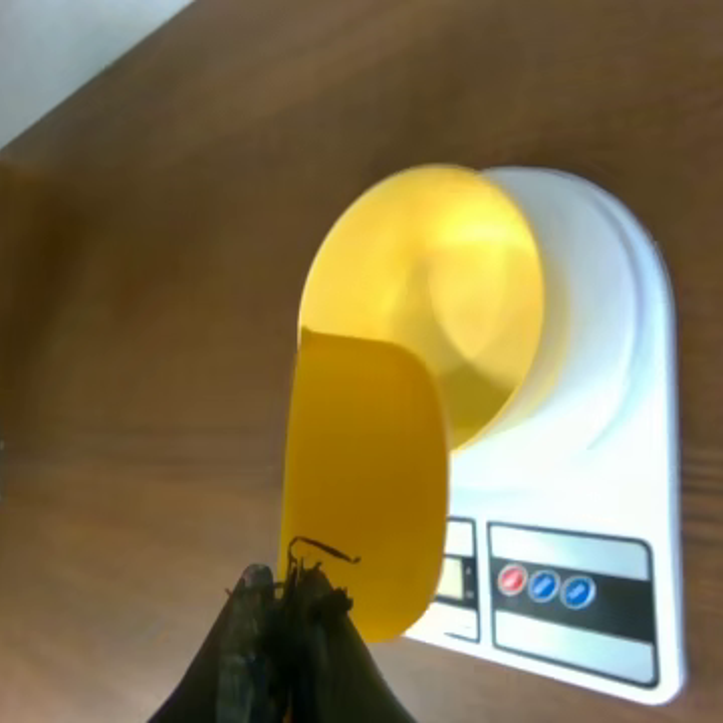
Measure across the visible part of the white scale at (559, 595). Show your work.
Physical size ≈ 19.7 cm
Opposite edges: (542, 674), (622, 205)
Apparent size = √((622 - 542)² + (674 - 205)²) = 476 px
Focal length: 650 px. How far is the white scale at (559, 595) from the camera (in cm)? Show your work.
Distance = focal length × physical size / apparent size = 650 × 19.7 / 476 = 26.9 cm
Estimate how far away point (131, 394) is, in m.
0.57
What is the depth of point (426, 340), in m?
0.30
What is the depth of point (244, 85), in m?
0.51
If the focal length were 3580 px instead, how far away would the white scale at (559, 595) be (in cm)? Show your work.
Distance = focal length × physical size / apparent size = 3580 × 19.7 / 476 = 148.2 cm
